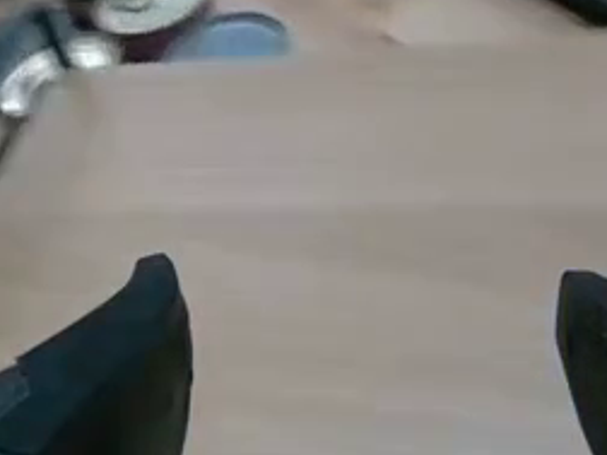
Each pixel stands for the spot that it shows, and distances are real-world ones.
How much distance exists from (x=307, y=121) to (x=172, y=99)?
0.06 metres

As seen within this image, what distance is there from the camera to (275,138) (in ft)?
0.85

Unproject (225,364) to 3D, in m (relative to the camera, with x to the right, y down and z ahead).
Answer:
(-0.020, 0.035, 0.205)

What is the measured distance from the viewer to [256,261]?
225 millimetres

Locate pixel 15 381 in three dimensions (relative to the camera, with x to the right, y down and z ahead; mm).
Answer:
(-27, 14, 74)

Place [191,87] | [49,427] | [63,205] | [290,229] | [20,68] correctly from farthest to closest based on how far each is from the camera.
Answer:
[20,68], [191,87], [63,205], [290,229], [49,427]

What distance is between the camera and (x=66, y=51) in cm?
52.0

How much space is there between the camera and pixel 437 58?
0.874ft

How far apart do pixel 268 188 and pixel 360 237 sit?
0.04m

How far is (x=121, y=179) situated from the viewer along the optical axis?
26.2cm

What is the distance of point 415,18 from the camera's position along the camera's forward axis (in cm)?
52.9

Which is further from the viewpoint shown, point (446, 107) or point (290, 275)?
point (446, 107)

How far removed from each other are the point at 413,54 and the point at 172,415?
0.655 feet

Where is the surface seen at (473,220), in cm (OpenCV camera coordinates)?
(4.7, -0.2, 21.6)

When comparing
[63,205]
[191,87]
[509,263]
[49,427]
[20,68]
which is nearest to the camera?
[49,427]

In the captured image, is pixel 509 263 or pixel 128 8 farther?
pixel 128 8

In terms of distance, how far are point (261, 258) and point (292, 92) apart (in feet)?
0.24

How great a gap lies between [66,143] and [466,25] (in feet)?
1.04

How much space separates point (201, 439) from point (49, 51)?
40.2 cm

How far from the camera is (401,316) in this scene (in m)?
0.20

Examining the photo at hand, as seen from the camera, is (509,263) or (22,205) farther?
(22,205)

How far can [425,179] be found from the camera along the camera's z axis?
231 millimetres

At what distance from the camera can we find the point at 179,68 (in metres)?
0.30
